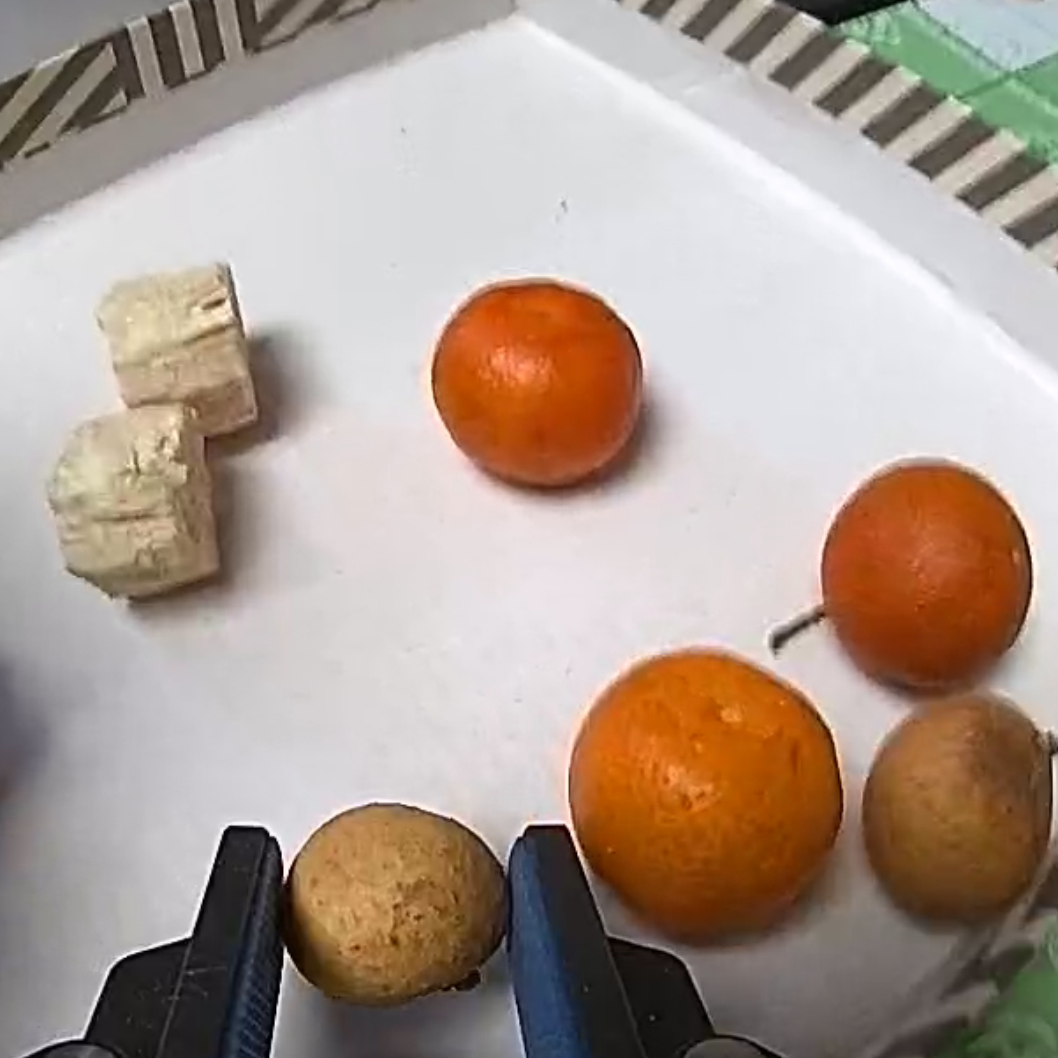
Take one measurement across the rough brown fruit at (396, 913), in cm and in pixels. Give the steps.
Actual span ≈ 2.2 cm
Edge pixels: (396, 803), (396, 1006)
Span in the image = 1006 - 803 = 203 px
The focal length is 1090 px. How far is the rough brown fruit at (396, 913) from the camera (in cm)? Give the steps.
Distance = focal length × actual span / span in the image = 1090 × 2.2 / 203 = 11.8 cm
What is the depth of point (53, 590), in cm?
16.8
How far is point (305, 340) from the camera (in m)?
0.193
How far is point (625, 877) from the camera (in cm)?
11.9
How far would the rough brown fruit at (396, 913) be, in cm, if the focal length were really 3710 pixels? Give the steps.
Distance = focal length × actual span / span in the image = 3710 × 2.2 / 203 = 40.2 cm
